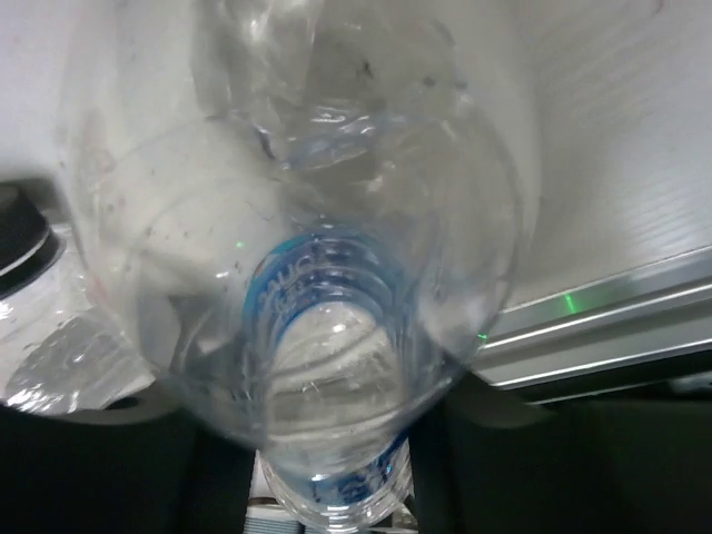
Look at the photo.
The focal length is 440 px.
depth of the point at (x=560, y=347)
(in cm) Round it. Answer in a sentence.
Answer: In camera coordinates, the point at (x=560, y=347) has a depth of 22 centimeters.
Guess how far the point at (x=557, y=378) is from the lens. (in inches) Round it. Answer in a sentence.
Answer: From where the picture was taken, the point at (x=557, y=378) is about 9 inches away.
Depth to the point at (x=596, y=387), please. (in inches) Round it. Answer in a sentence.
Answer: From the lens, the point at (x=596, y=387) is about 8 inches away.
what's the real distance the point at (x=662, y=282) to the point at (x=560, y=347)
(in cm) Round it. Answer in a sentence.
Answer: Between the point at (x=662, y=282) and the point at (x=560, y=347), the distance is 6 centimeters.
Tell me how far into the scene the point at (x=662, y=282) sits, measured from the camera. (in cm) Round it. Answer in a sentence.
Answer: The estimated depth of the point at (x=662, y=282) from the camera is 17 centimeters.
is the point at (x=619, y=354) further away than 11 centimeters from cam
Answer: Yep.
